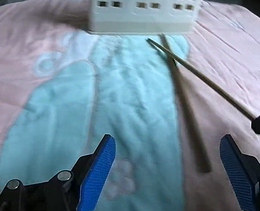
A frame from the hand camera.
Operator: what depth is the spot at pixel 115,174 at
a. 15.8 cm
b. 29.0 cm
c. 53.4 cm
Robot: a
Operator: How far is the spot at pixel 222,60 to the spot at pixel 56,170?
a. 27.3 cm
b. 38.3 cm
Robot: a
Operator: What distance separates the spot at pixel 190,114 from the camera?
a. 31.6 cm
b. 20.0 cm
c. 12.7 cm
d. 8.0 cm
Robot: b
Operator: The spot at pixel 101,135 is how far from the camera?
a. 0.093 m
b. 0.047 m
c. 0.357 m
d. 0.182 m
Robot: d
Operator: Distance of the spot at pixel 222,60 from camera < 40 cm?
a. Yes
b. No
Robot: a
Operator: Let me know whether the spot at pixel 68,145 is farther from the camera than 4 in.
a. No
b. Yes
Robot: b
